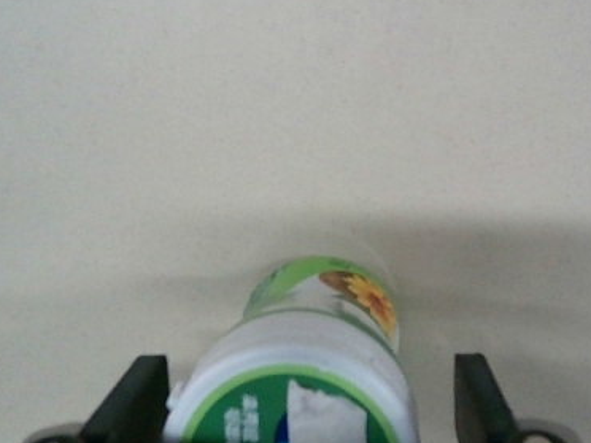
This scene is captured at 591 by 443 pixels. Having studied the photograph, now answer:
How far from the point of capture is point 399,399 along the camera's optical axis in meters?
0.129

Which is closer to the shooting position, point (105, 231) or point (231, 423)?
point (231, 423)

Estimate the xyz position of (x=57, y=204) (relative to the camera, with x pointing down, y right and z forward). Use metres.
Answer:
(-0.006, -0.080, 0.216)

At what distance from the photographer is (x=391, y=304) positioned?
20.6 cm

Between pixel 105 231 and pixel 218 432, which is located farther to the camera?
pixel 105 231

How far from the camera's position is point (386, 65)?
19.5cm

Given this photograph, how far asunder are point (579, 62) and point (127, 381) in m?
0.161

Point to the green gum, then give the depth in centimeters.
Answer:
(297,429), 12.9 centimeters

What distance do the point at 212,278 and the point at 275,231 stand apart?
0.027 m

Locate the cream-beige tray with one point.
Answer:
[313, 64]

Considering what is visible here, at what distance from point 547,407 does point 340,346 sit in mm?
115

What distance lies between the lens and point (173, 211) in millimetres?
212

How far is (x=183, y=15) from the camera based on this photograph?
20.0cm

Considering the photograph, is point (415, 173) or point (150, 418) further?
point (415, 173)

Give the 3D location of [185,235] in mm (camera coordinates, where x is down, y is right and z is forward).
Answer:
(4, -37, 213)

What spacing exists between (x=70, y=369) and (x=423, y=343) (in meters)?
0.122

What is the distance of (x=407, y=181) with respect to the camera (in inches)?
7.90

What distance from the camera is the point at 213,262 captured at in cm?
21.3

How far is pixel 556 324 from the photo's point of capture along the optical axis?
203mm
